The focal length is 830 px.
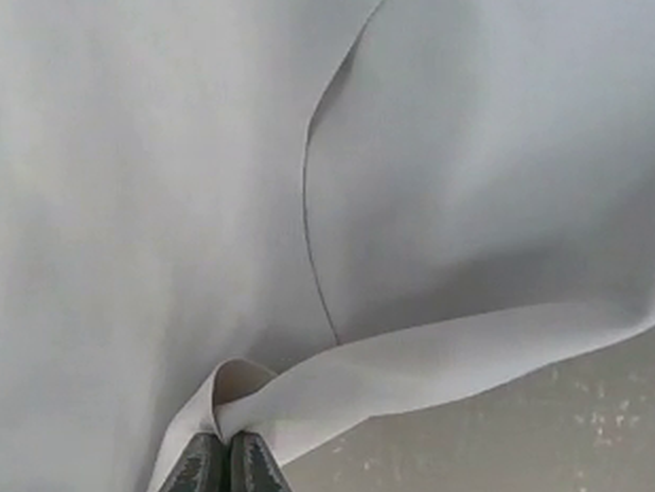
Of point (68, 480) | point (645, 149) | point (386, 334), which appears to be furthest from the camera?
point (68, 480)

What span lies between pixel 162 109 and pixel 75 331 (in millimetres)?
54

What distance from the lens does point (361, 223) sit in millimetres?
141

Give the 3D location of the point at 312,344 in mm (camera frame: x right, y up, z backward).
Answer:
(-3, -19, -155)

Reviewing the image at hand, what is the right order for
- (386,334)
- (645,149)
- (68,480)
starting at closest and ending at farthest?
(645,149) < (386,334) < (68,480)

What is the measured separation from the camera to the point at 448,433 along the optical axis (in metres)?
0.162

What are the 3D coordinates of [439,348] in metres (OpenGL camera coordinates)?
(0.019, -0.018, -0.146)

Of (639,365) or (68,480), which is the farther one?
(68,480)

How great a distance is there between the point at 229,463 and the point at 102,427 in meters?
0.065

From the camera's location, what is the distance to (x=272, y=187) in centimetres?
14.1

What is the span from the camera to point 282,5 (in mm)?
126

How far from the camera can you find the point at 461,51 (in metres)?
0.125

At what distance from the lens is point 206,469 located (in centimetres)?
11.7

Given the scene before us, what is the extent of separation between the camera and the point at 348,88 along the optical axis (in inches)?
5.13

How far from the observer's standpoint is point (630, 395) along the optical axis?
0.150 m

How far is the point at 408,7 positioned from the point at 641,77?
3.4 centimetres

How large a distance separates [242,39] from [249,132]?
0.015 meters

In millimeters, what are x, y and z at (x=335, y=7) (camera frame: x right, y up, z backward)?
(1, 34, -125)

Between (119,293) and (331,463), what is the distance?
56 mm

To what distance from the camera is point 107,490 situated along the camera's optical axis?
0.189 m

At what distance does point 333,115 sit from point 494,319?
43mm

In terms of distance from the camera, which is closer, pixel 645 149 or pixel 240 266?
pixel 645 149

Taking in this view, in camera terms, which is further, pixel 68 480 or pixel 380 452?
pixel 68 480
